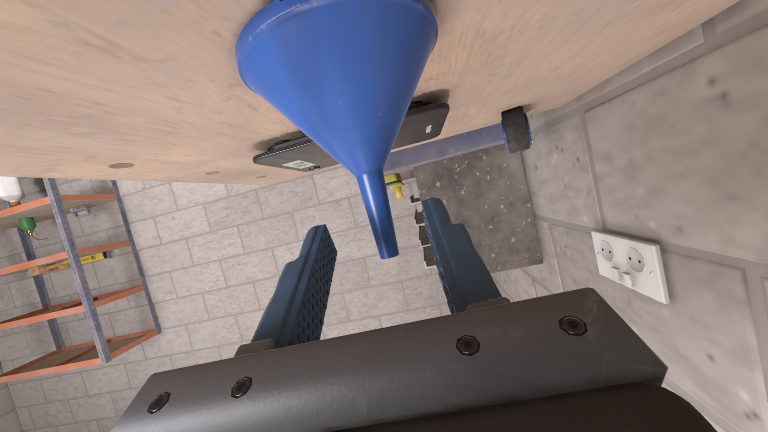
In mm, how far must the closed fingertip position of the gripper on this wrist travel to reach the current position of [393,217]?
1864

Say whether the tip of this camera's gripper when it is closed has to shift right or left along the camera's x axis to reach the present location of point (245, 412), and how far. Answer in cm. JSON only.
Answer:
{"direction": "left", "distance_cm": 2.5}

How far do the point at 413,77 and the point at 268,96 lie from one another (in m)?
0.08

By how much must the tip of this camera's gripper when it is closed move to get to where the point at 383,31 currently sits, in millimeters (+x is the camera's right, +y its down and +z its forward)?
(3, -88, -28)

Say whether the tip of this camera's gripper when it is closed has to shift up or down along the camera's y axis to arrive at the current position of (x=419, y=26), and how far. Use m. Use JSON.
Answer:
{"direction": "up", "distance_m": 0.098}

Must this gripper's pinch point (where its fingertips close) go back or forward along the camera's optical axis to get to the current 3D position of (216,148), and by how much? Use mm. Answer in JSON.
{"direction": "forward", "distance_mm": 133}

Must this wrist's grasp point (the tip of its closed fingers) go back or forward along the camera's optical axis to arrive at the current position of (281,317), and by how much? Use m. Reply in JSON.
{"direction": "back", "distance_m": 0.057}

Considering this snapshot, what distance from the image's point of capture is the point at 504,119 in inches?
17.67

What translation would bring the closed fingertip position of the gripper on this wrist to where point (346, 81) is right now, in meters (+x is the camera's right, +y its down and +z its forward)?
(-0.014, -0.069, -0.021)

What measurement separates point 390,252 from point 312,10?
0.12m

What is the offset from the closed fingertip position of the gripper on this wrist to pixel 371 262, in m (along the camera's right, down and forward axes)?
(-0.087, 0.332, 1.913)

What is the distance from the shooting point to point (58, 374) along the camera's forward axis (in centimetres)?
250.4

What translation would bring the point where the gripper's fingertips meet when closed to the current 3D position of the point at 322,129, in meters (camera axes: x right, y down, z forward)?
(-0.029, -0.052, -0.003)

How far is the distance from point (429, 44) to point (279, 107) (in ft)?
0.29

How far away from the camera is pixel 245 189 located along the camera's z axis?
2.13 m

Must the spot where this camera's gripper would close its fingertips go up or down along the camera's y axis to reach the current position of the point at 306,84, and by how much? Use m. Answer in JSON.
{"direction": "up", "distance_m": 0.069}

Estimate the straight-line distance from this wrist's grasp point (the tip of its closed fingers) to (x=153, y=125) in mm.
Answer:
181

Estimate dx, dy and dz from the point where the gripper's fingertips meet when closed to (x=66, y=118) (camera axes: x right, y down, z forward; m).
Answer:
(-0.181, -0.063, 0.011)

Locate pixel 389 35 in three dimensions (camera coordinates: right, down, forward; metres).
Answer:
(0.002, -0.082, 0.129)

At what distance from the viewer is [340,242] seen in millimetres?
2081
